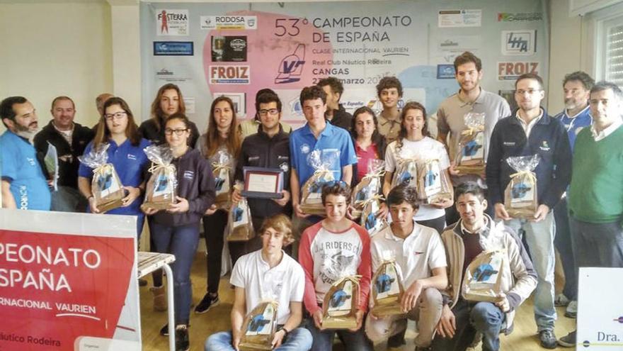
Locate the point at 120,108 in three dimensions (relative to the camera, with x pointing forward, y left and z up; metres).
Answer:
(3.36, 1.14, 0.40)

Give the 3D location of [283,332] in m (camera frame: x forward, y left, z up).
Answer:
(2.75, 0.14, -0.77)

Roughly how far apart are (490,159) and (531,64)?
1981mm

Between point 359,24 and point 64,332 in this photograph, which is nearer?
point 64,332

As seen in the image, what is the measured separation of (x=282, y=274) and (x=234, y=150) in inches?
44.2

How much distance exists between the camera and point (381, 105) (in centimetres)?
493

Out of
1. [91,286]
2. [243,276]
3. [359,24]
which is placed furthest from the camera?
[359,24]

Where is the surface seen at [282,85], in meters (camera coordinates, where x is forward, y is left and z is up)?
(4.99, 0.26, 0.80)

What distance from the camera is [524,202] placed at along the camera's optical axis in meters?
3.12

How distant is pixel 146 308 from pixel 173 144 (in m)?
1.30

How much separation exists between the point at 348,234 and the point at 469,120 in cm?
109

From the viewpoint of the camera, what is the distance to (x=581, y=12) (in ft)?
13.5

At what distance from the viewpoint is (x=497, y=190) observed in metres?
3.24

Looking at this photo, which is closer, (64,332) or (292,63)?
(64,332)

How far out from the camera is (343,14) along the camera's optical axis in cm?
489

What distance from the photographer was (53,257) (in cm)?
219

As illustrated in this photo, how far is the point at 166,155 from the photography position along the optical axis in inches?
128

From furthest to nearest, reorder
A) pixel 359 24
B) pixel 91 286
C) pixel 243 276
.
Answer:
pixel 359 24 → pixel 243 276 → pixel 91 286

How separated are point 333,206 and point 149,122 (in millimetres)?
1577

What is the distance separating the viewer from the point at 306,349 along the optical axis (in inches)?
108

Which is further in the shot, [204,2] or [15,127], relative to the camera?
[204,2]

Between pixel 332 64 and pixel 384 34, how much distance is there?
524 millimetres

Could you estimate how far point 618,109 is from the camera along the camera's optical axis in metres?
3.00
